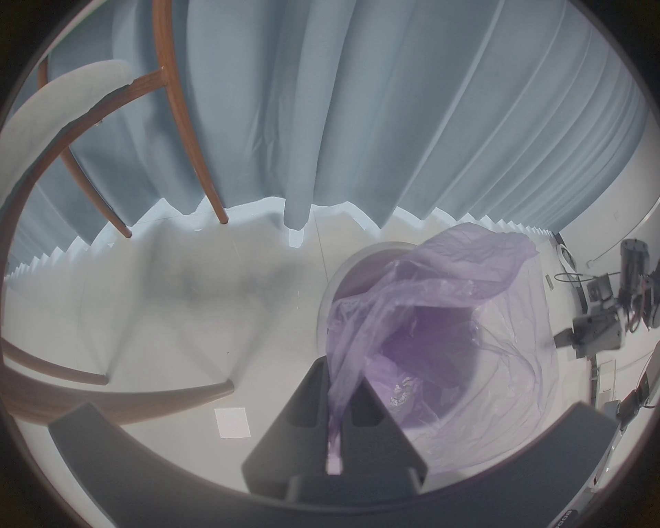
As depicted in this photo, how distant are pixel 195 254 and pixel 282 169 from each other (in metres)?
0.318

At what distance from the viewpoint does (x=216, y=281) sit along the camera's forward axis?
1.256 feet

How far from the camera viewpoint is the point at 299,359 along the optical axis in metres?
0.350

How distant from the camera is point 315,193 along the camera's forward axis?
44.1 centimetres

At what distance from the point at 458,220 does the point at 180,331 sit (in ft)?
3.152

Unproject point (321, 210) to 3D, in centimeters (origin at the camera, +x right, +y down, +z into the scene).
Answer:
(-2.7, -16.6, 53.2)

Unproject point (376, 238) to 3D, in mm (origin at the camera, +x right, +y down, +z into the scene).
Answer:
(141, -79, 531)

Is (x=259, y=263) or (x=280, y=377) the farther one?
(x=259, y=263)

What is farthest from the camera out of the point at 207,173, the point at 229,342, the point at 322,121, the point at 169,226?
the point at 169,226

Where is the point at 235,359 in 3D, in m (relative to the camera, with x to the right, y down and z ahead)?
(-0.200, 0.201, 0.322)

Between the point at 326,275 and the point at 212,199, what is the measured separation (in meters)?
0.325

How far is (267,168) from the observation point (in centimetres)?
40.3

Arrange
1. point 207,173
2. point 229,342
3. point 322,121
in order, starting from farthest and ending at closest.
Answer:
point 229,342 > point 207,173 > point 322,121

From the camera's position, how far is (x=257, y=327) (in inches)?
14.23

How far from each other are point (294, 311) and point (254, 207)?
1.074ft

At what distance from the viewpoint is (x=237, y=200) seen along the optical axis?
41.4cm

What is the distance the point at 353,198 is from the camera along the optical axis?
507mm

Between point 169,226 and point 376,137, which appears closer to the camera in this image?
point 376,137

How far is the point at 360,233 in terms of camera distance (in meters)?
0.524

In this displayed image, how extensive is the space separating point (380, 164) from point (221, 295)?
1.594 feet

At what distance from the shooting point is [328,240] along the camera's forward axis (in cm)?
48.9

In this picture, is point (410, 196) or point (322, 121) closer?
point (322, 121)
